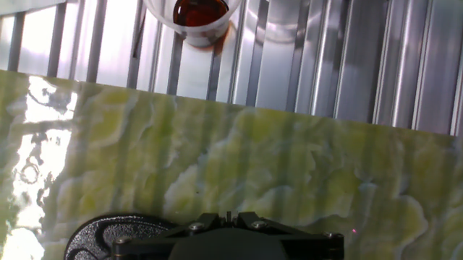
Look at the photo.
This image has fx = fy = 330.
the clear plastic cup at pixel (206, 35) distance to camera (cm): 26.7
